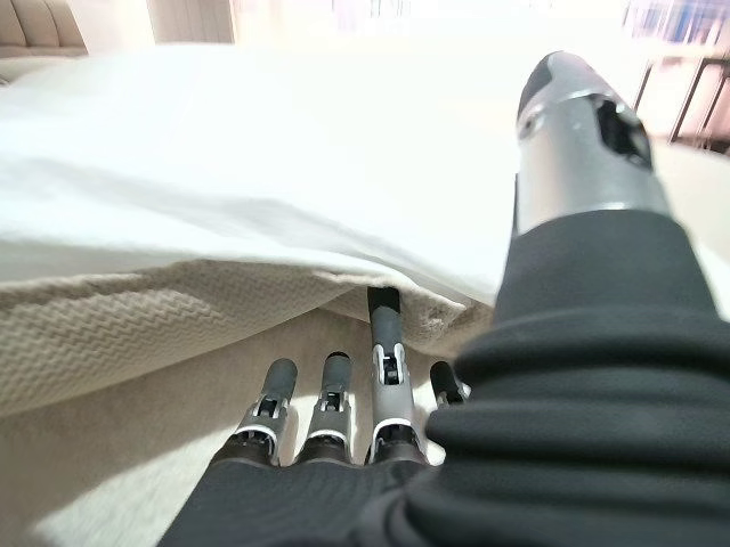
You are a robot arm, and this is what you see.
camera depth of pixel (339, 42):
2.24 metres
